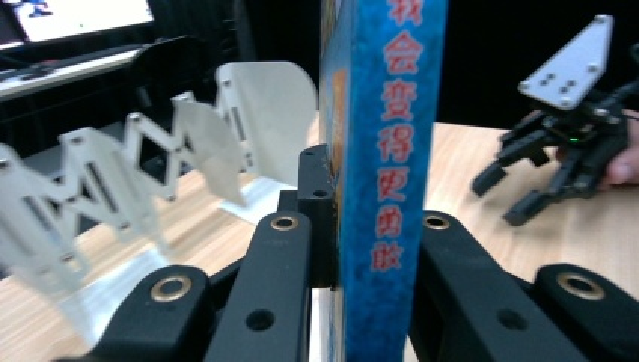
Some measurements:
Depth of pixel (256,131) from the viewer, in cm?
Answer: 45.5 cm.
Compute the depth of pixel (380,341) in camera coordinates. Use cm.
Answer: 6.2 cm.
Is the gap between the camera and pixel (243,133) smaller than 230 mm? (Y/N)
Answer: N.
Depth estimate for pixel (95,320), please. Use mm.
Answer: 312 mm.
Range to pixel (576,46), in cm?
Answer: 28.3 cm.
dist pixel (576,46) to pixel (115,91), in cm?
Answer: 219.2 cm.
